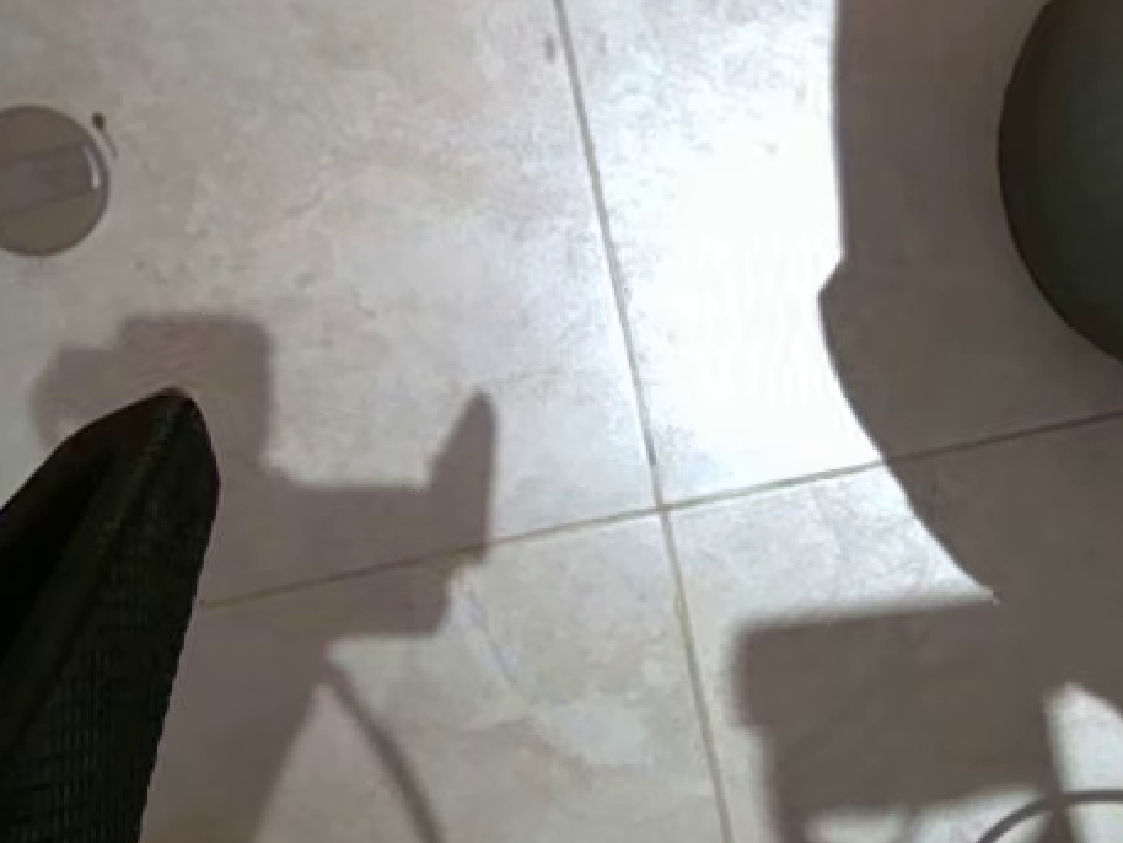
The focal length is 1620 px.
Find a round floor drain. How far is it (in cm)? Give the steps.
Location: (33, 178)
Opposite edges: (34, 104), (34, 256)
Size in the image = 256 - 104 = 152 px
True size ~ 6.0 cm
Distance = focal length * true size / size in the image = 1620 * 6.0 / 152 = 63.9 cm
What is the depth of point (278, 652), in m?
0.679
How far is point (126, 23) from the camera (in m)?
0.641
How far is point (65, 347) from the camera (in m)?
0.656
